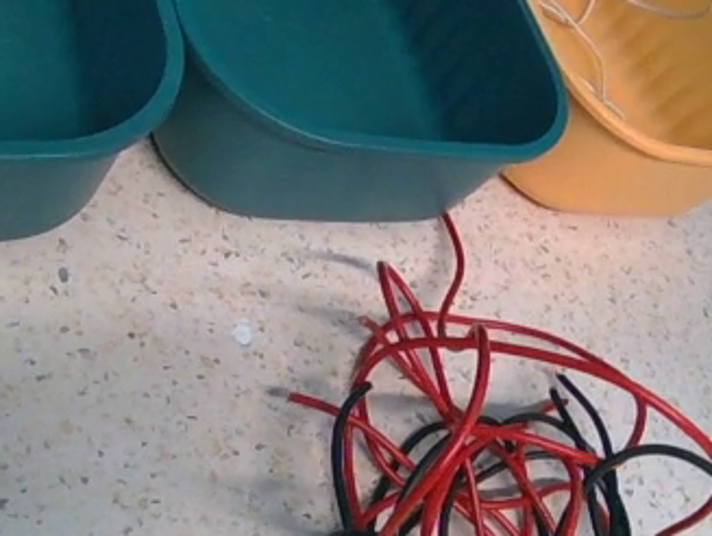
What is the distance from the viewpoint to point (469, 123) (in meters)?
0.378

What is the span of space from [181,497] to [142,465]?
1.5 centimetres

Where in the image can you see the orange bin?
(700, 138)

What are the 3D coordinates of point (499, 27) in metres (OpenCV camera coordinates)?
(0.059, -0.101, 0.369)

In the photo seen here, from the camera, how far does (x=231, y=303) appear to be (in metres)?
0.295

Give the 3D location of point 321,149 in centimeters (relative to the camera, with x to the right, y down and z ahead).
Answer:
(-1.1, -3.7, 27.0)

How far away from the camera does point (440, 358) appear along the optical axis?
12.78 inches

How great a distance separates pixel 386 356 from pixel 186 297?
2.89 inches

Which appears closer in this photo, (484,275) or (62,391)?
(62,391)

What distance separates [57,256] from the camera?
0.270 meters

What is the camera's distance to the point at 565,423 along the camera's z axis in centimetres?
32.1

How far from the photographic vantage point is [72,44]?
0.305m

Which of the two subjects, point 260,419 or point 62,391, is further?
point 260,419

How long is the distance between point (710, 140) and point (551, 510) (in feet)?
0.798

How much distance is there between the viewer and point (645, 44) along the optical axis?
19.84 inches

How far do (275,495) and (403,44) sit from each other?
235 mm

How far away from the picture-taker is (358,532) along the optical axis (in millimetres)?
262

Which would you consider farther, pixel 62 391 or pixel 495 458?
pixel 495 458
